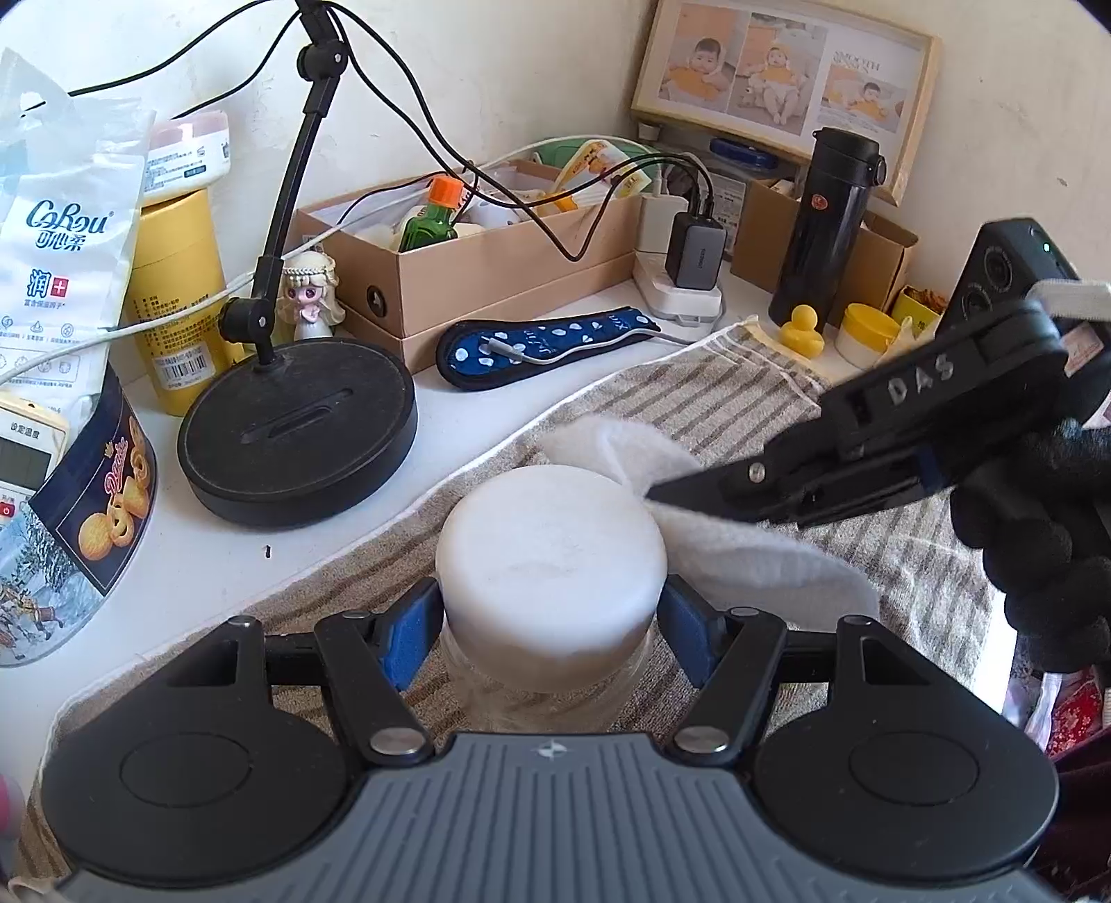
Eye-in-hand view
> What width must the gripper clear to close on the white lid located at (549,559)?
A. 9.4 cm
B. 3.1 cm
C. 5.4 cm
C.
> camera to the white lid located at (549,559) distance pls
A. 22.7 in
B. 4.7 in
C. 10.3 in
B.
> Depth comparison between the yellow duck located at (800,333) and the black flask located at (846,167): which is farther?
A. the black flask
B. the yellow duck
B.
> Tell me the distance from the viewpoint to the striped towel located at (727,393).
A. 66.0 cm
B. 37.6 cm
B.
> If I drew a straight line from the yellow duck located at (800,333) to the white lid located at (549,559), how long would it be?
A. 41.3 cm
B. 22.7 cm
A.
